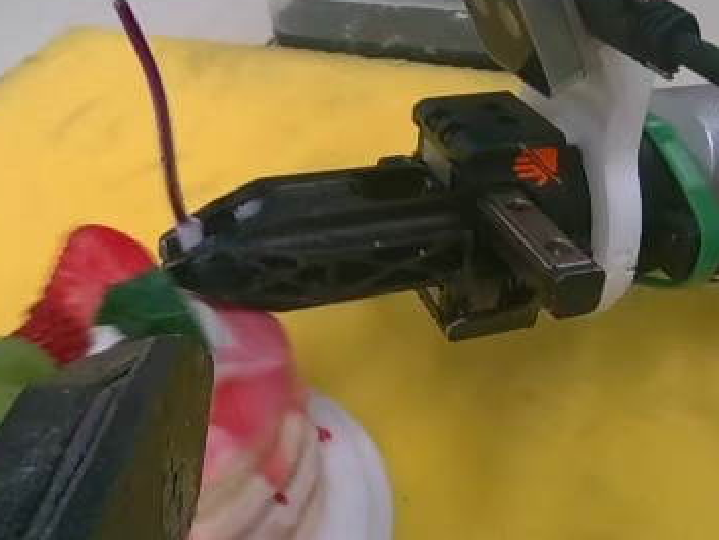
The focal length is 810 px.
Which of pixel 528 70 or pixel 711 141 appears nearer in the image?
pixel 528 70

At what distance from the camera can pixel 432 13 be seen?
1.412 ft

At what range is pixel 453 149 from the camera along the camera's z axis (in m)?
0.204

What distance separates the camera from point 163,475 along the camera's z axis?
81mm

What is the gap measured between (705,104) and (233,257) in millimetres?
137

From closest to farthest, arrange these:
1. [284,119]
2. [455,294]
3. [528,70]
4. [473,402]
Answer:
[528,70], [455,294], [473,402], [284,119]

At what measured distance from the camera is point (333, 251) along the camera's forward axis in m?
0.196

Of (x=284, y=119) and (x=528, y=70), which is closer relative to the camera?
(x=528, y=70)

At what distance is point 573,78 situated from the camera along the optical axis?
0.181 metres

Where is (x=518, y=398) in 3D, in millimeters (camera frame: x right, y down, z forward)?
(53, 43, 265)

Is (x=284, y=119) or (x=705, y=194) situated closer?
(x=705, y=194)

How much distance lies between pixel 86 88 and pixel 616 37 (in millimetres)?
378

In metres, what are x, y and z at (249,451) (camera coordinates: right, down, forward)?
(-0.025, 0.042, 0.188)

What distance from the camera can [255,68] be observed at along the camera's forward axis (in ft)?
1.550

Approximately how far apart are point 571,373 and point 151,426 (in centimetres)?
21.6

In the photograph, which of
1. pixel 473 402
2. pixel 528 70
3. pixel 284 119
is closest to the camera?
pixel 528 70

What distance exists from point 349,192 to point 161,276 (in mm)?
52

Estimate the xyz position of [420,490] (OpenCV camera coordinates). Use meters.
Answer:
(0.019, 0.067, 0.243)

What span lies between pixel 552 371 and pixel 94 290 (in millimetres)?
154

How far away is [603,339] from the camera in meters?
0.280

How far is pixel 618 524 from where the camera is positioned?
0.226 m

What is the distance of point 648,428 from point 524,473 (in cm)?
4.3

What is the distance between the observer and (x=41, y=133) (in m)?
0.436
